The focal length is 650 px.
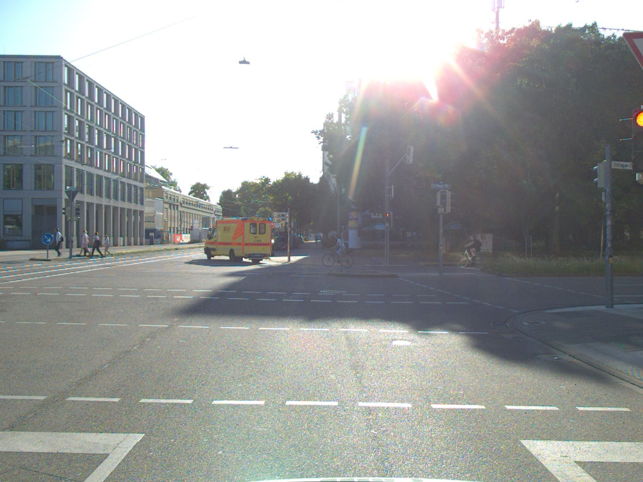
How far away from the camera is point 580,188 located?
4258 centimetres

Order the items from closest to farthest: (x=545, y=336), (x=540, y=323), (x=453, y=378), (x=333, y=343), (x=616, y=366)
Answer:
(x=453, y=378) → (x=616, y=366) → (x=333, y=343) → (x=545, y=336) → (x=540, y=323)

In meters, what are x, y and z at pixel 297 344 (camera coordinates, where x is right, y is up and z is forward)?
(-0.35, -1.47, 9.70)

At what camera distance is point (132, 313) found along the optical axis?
42.9 ft

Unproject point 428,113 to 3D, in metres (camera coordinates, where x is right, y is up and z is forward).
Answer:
(7.30, 8.32, 44.14)

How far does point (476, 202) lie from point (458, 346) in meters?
38.1

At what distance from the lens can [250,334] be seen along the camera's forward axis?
10480mm

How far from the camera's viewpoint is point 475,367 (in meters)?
8.15

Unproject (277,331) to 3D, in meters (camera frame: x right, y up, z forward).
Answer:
(-0.75, -1.45, 10.95)

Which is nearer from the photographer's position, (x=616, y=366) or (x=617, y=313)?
(x=616, y=366)

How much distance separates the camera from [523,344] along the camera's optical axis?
10.00 metres

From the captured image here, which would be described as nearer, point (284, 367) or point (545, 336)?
point (284, 367)

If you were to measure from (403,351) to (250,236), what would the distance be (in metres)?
32.2

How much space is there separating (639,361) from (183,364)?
5.85 meters

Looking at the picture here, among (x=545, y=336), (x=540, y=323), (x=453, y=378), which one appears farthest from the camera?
(x=540, y=323)

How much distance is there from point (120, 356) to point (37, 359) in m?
0.98

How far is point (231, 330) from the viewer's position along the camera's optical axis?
11084 millimetres

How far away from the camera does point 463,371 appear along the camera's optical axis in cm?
778

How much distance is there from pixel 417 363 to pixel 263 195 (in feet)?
235

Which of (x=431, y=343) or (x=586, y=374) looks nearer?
(x=586, y=374)

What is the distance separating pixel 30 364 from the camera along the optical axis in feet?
25.8

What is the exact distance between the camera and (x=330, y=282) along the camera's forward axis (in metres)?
21.9

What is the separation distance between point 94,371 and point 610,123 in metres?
44.2
